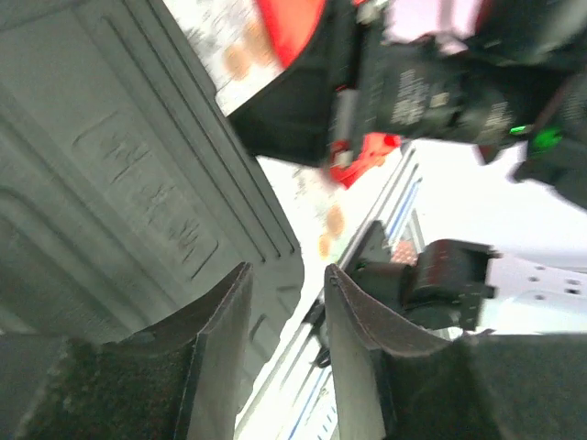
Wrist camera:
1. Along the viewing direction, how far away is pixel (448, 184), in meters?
0.659 m
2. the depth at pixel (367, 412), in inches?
2.6 in
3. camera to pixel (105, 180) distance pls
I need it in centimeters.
16.9 cm
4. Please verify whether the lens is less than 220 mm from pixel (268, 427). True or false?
False
